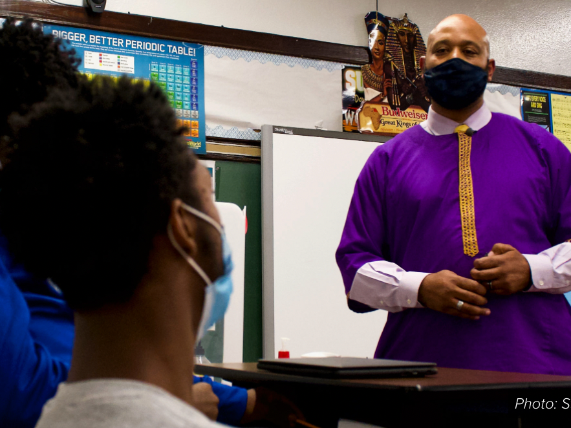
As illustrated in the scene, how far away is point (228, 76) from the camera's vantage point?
303cm

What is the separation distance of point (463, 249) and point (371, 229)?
0.23 m

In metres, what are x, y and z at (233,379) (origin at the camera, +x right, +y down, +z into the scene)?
(-0.10, 0.30, 1.12)

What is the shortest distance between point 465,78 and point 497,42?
227 cm

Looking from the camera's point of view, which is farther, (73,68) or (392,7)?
(392,7)

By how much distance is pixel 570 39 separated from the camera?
3.77m

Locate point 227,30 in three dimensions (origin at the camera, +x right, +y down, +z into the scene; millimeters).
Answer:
(-286, -913, 3061)

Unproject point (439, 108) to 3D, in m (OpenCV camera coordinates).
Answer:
(0.41, -0.28, 1.63)

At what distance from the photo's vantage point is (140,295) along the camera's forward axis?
666 millimetres

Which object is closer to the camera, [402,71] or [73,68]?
[73,68]

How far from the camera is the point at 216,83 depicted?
118 inches

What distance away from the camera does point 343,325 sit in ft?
9.32

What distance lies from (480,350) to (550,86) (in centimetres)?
281

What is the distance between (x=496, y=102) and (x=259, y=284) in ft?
5.74

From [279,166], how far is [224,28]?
764 mm

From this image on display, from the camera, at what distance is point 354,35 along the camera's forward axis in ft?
10.9

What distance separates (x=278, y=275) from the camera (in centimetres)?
280

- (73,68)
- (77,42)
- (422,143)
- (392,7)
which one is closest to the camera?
(73,68)

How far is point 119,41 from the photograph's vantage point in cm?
289

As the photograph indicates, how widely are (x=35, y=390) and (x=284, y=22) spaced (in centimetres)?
265

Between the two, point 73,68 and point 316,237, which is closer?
point 73,68

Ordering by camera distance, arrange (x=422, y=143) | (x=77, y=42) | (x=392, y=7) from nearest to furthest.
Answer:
(x=422, y=143) → (x=77, y=42) → (x=392, y=7)

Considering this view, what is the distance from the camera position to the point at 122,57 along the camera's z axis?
2.88 metres
